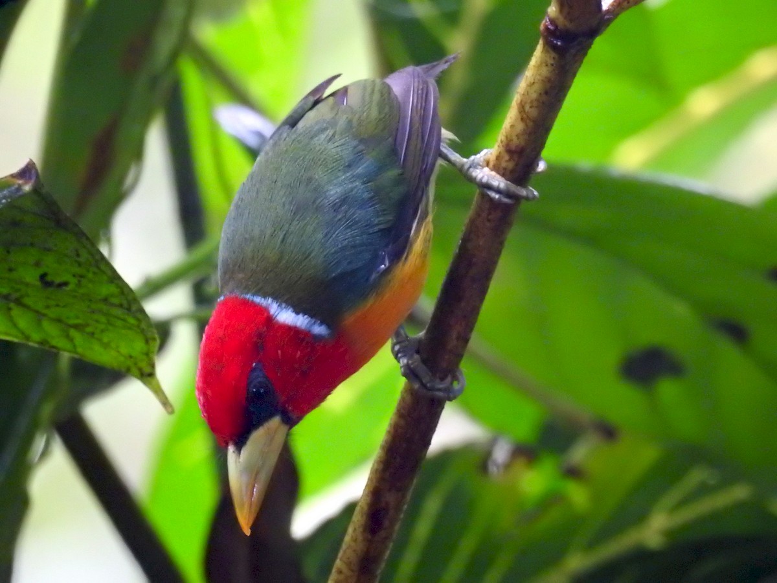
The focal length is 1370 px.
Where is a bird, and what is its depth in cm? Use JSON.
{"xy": [320, 261], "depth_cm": 29.6}
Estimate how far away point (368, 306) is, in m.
0.295
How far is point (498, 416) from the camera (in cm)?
38.6
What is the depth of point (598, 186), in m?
0.309
